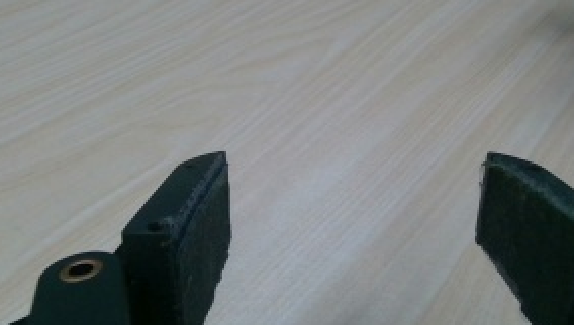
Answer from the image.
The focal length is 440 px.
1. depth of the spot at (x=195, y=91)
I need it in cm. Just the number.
22.9
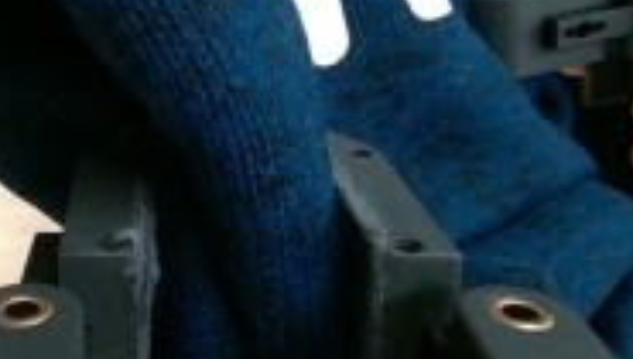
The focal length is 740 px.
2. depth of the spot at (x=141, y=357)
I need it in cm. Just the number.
8.0
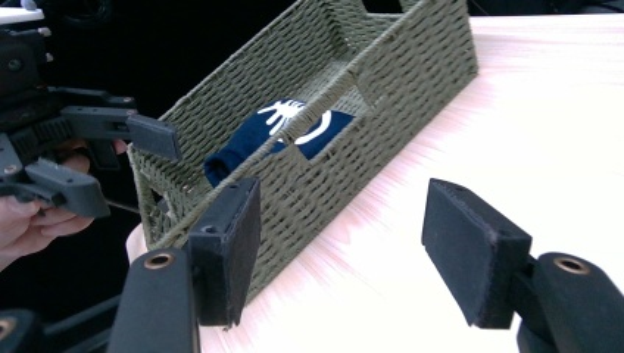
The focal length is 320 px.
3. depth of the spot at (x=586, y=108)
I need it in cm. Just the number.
28.3
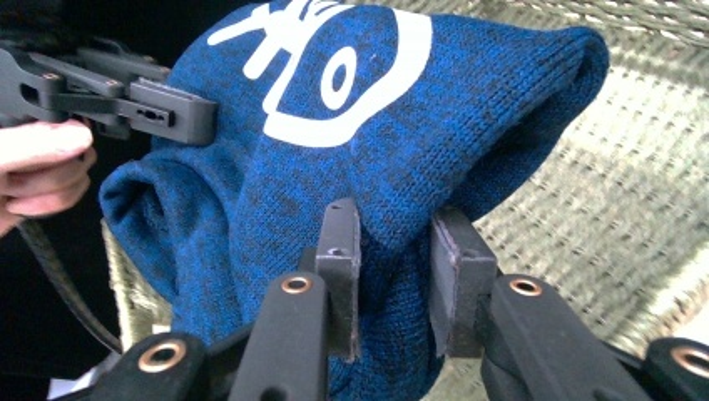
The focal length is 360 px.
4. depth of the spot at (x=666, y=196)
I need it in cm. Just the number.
20.8
